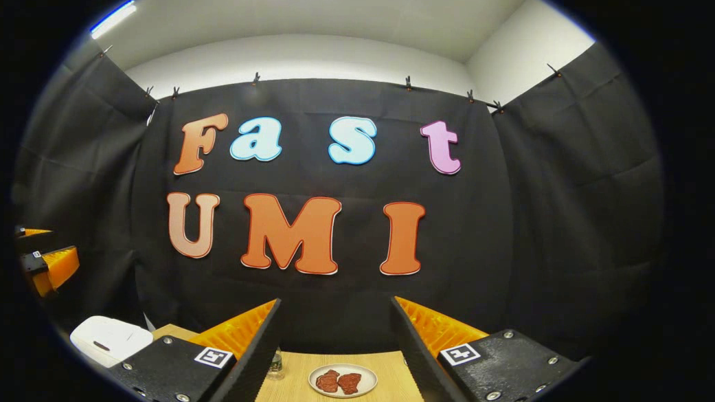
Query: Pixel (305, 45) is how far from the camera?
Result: around 127.8 centimeters
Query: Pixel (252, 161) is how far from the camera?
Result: around 79.3 centimeters
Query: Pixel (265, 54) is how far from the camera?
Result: around 120.7 centimeters
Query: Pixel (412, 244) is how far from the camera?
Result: around 79.6 centimeters
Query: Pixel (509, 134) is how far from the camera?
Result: around 92.0 centimeters
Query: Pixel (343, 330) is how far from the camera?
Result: around 70.9 centimeters
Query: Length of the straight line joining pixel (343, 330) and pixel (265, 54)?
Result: around 198.9 centimeters
